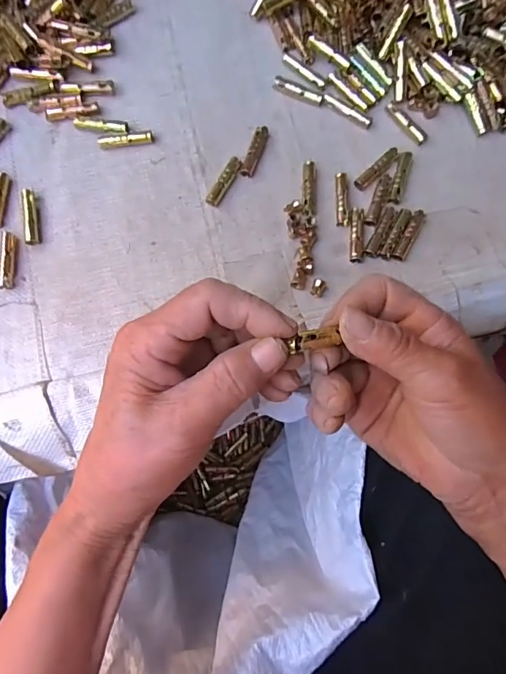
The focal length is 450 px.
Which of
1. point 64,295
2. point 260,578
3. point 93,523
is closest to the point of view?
point 93,523

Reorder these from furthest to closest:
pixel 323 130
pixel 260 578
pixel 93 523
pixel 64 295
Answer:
1. pixel 260 578
2. pixel 323 130
3. pixel 64 295
4. pixel 93 523

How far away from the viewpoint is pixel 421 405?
21.8 centimetres

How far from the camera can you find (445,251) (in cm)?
32.3

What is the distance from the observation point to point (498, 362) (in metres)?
0.69

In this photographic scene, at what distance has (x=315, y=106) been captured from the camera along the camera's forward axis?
343 mm

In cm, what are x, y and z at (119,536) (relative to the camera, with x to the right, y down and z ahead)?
(-6.4, 9.6, 21.9)

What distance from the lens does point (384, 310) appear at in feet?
0.75

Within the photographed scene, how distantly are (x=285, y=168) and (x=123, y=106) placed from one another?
131 mm

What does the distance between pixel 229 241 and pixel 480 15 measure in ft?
0.83

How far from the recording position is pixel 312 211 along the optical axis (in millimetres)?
328

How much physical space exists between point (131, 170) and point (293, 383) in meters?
0.21

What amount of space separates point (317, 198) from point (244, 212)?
54mm

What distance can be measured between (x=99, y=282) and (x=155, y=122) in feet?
0.43

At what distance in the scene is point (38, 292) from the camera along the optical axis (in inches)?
12.17

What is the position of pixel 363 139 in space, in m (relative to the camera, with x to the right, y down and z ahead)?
(0.082, -0.146, 0.334)

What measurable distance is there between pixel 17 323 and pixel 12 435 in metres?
0.07

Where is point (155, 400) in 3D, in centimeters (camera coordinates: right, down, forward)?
(-4.3, 2.8, 19.8)

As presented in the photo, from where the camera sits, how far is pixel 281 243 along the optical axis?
1.066 ft

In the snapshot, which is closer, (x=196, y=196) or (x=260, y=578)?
(x=196, y=196)

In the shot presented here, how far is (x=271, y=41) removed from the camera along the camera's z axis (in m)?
0.35

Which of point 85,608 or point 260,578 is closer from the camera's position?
point 85,608
